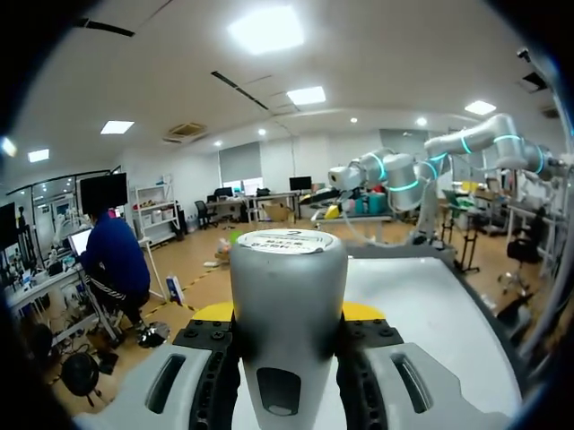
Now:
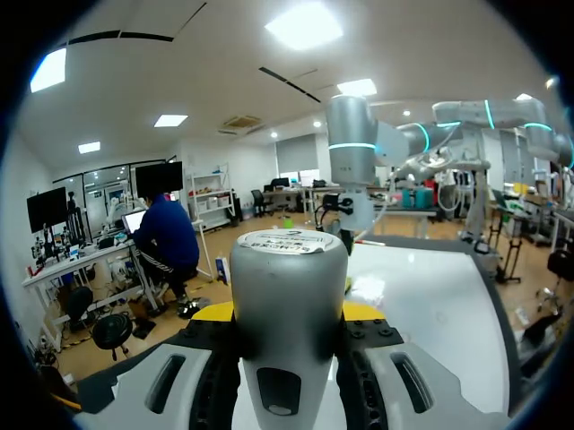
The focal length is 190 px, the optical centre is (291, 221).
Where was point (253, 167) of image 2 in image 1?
[196, 177]
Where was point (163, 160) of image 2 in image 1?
[108, 171]
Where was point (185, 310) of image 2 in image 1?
[144, 338]
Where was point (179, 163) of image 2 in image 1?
[124, 174]
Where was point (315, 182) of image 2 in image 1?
[259, 190]
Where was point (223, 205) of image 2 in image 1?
[168, 218]
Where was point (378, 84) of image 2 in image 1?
[327, 92]
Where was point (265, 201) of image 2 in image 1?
[208, 212]
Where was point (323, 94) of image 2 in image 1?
[272, 101]
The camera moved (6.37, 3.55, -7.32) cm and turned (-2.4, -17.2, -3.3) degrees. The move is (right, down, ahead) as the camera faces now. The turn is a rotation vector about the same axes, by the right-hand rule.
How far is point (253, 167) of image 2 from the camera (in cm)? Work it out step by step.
Match in image 1: (196, 177)
Lens distortion: too large to triangulate
Estimated depth ≈ 567.3 cm
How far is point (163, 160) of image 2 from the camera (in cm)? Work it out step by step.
Match in image 1: (108, 171)
Lens distortion: too large to triangulate
Estimated depth ≈ 454.5 cm
